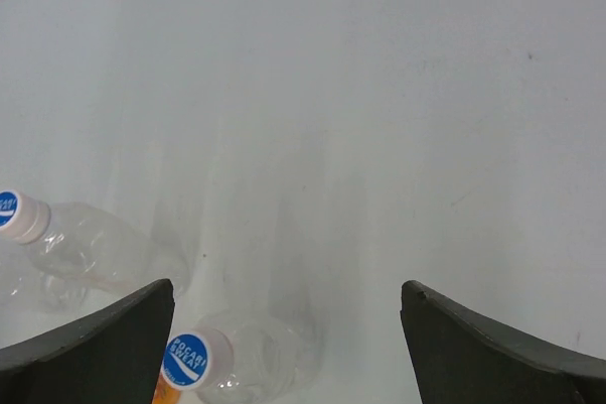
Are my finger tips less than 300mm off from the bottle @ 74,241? yes
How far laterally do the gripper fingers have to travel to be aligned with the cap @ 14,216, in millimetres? 169mm left
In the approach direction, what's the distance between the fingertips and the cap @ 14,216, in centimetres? ~8.5cm
